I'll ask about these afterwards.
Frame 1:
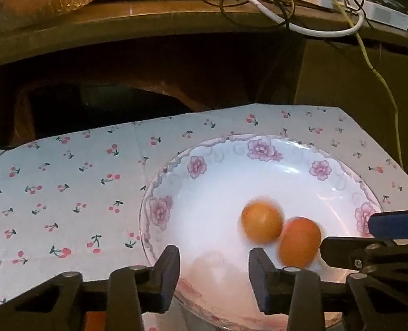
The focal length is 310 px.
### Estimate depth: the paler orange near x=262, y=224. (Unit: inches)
8.0 inches

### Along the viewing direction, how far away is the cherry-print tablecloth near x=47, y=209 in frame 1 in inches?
9.4 inches

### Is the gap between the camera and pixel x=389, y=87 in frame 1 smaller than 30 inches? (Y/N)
Y

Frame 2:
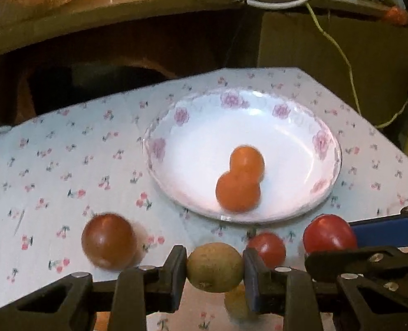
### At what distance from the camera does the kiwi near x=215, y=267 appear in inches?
5.1 inches

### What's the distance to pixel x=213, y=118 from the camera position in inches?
12.8 inches

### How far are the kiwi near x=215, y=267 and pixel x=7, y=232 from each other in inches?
8.0 inches

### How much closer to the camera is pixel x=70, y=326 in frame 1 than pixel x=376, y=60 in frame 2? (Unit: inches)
17.2 inches

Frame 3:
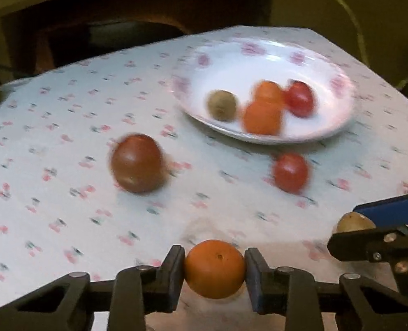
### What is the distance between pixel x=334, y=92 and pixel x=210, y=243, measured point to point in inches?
8.7 inches

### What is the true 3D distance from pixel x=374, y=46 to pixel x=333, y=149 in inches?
15.9 inches

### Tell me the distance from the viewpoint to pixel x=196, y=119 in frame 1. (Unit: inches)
13.4 inches

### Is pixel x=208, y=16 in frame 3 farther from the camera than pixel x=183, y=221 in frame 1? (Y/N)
Y

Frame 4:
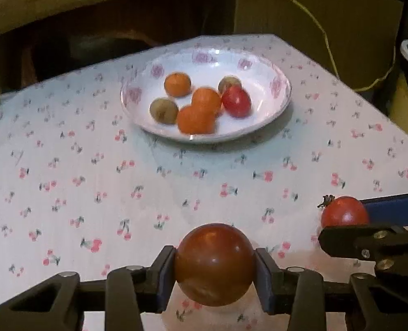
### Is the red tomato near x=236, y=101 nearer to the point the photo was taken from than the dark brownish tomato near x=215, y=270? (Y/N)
N

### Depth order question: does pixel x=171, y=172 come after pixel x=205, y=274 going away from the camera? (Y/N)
Y

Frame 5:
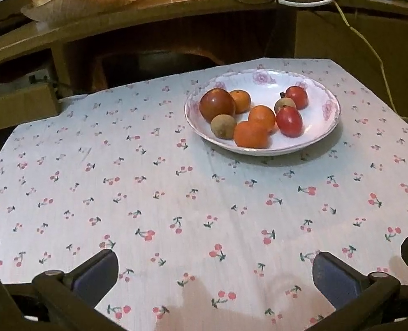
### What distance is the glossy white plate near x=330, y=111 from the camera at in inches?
12.8 inches

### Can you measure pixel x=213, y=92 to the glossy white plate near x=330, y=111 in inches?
5.3 inches

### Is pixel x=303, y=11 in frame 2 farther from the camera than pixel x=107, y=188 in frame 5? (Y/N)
Y

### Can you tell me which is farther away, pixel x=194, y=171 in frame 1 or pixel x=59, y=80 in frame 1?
pixel x=59, y=80 in frame 1

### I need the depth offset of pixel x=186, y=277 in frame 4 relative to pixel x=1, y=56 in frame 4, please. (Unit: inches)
-9.8 inches

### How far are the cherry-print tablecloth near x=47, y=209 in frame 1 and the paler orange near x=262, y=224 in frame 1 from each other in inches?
7.1 inches

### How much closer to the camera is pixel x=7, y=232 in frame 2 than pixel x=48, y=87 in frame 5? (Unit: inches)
7.3 inches

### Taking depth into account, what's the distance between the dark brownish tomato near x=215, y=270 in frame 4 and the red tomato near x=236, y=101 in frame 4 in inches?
8.2 inches

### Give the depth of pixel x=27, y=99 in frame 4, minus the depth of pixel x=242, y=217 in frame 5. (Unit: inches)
4.5 inches

